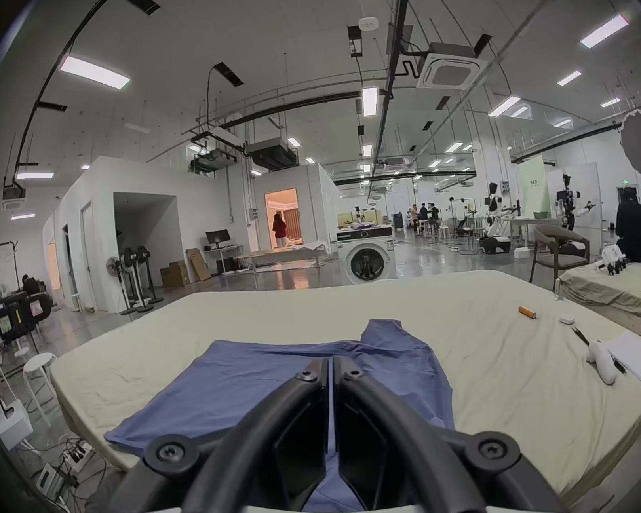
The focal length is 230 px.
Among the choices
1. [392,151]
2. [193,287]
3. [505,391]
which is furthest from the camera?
[392,151]

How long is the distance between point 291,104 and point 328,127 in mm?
4980

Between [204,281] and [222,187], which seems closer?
[204,281]

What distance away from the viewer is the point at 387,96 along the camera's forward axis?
3943 millimetres

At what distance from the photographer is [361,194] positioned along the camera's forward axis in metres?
8.48

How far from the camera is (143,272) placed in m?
5.16

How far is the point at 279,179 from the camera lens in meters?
7.40

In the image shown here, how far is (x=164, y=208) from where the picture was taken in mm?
5165

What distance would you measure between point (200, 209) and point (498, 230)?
7.84 metres

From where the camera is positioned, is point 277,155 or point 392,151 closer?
point 277,155

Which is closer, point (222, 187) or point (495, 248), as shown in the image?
point (495, 248)

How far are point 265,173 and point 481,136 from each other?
7.41m

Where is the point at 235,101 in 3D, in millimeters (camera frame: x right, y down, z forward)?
(-2713, -4835, 5694)

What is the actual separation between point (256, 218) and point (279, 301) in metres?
6.94

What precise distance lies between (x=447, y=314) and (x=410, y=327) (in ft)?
0.51

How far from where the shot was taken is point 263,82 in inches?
200.27

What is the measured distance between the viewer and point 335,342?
571 mm

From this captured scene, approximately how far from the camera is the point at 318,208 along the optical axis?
7.35 meters

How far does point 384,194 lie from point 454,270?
568.0 cm

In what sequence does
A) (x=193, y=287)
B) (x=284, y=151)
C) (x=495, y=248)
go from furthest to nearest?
(x=284, y=151) > (x=193, y=287) > (x=495, y=248)

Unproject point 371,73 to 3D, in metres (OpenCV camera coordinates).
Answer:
(1.366, -5.256, 4.943)

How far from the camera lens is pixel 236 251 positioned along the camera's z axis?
23.211ft

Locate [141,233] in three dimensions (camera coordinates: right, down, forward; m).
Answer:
(-5.309, -0.705, 5.329)
